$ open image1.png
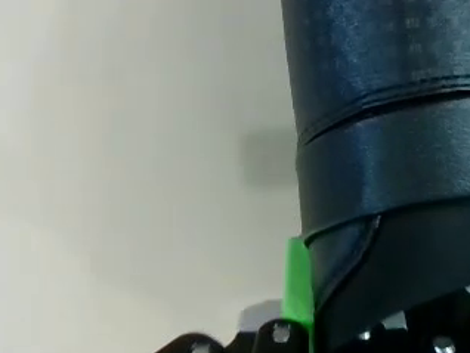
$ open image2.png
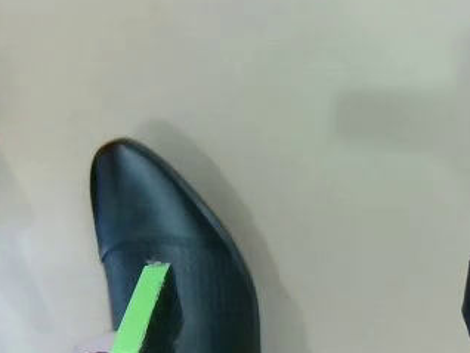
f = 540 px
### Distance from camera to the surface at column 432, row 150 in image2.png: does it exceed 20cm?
yes

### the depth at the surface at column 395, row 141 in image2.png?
31.9cm or so.

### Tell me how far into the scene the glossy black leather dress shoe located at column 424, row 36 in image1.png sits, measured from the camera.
Its depth is about 8.9cm.

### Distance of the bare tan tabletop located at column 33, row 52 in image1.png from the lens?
I'd estimate 27.2cm.

